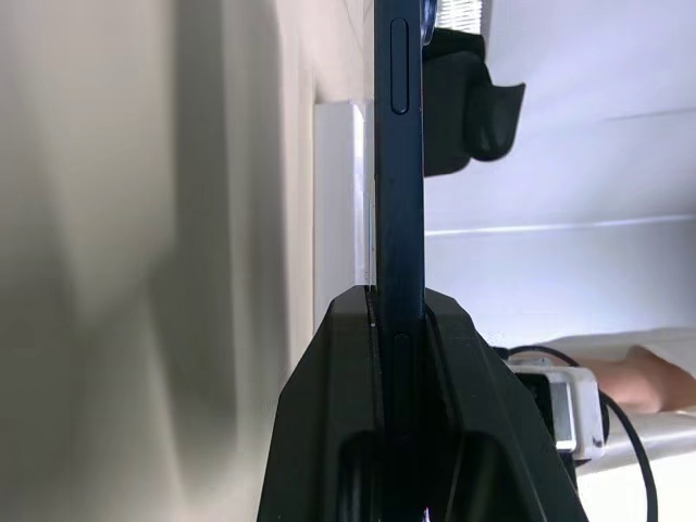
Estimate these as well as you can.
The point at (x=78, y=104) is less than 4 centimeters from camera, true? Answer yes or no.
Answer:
no
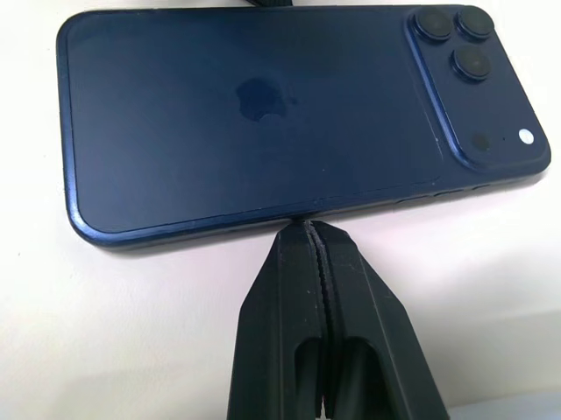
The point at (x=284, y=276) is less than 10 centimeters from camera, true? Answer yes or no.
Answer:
yes
